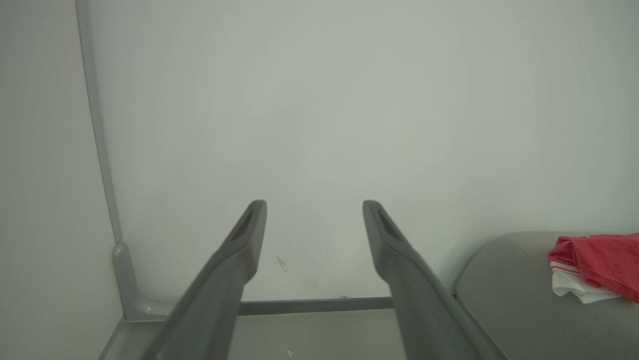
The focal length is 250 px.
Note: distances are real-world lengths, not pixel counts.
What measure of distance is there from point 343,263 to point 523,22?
2.182 feet

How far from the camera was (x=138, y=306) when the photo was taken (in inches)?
20.18

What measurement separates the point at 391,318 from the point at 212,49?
0.811 metres

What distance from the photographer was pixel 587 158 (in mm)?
635

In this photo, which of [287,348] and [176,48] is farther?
[287,348]

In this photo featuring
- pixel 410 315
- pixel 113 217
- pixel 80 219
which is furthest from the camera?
pixel 113 217

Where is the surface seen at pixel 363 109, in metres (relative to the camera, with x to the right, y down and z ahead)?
(0.088, -0.131, 0.493)

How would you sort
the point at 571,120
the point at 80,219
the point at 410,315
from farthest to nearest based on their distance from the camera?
the point at 571,120 → the point at 80,219 → the point at 410,315

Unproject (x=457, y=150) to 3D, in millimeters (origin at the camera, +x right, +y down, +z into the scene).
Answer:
(319, -55, 566)

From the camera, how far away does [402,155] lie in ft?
1.801

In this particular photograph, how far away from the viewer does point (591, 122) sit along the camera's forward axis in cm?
58.8

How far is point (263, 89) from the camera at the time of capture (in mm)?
448

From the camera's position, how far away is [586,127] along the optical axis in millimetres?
593

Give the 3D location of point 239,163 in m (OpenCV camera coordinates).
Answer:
(-0.161, -0.021, 0.493)

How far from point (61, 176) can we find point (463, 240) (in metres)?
0.871

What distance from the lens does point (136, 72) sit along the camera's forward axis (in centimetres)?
40.0

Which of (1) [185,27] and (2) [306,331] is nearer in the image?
(1) [185,27]

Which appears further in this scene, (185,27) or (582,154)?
(582,154)

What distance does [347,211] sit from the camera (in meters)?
0.585

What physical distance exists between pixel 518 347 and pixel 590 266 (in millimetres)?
235

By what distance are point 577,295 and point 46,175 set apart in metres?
0.893

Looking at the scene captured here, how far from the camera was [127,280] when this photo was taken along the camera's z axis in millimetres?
496

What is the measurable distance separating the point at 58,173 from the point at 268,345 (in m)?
0.549
